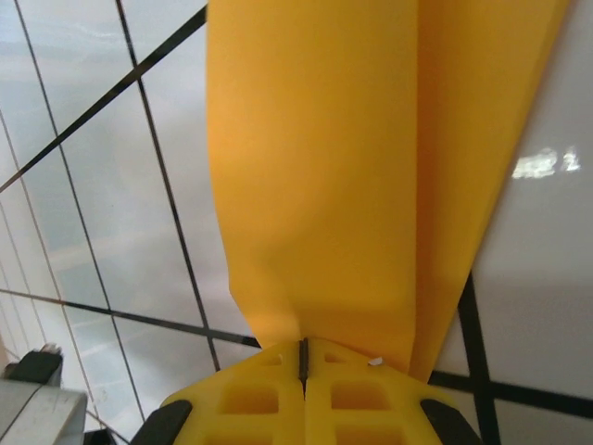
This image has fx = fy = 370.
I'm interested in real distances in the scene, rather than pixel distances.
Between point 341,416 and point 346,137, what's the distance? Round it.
5 cm
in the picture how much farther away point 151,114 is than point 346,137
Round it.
6 cm
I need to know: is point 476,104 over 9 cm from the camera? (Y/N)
N
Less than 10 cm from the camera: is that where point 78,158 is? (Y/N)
N
